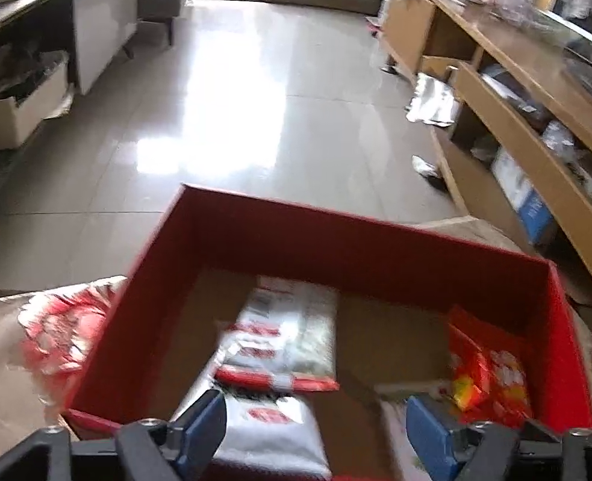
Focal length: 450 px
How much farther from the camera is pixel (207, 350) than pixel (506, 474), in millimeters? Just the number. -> 207
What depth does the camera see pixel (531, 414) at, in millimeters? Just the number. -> 242
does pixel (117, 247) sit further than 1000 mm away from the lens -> no
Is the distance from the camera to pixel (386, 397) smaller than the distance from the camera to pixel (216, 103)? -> yes
